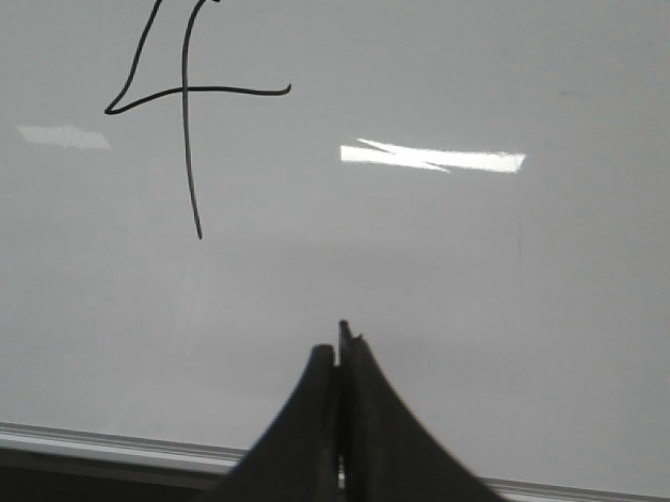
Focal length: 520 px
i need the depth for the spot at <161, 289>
roughly 358 millimetres

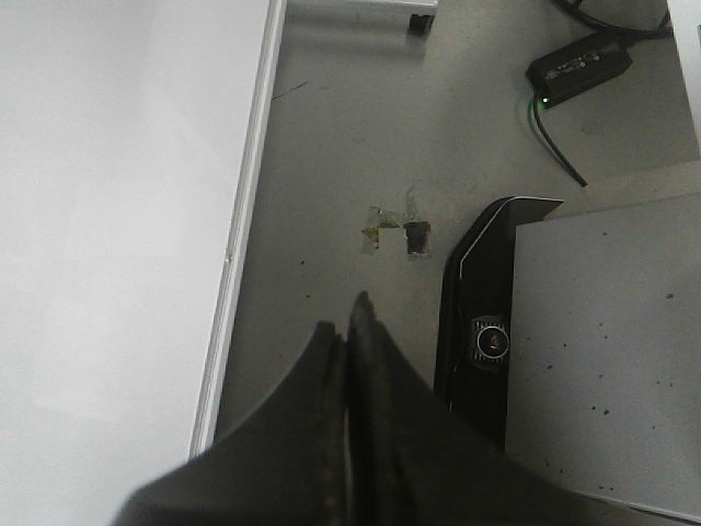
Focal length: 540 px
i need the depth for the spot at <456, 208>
roughly 1062 millimetres

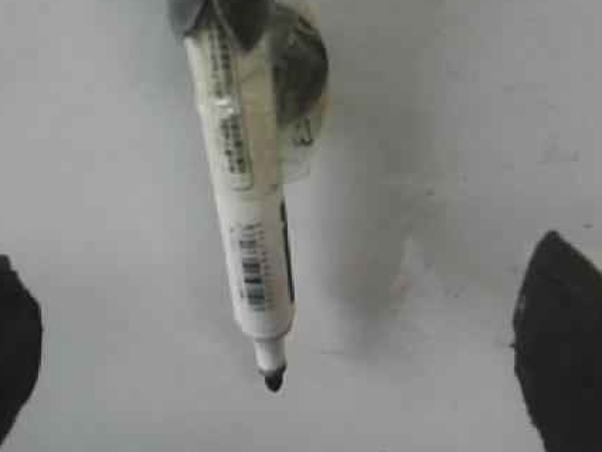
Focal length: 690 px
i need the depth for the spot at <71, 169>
roughly 175 millimetres

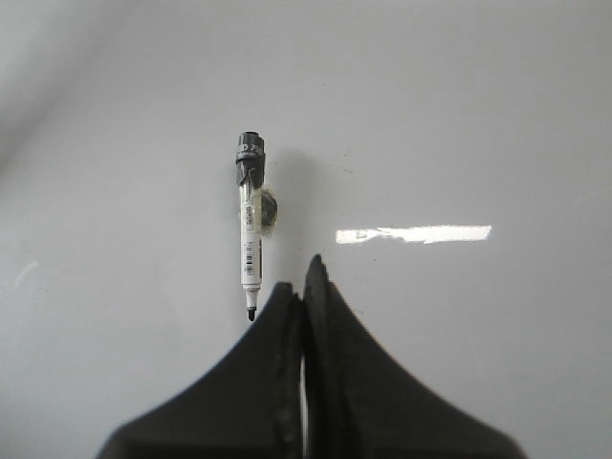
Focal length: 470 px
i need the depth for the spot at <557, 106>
roughly 380 millimetres

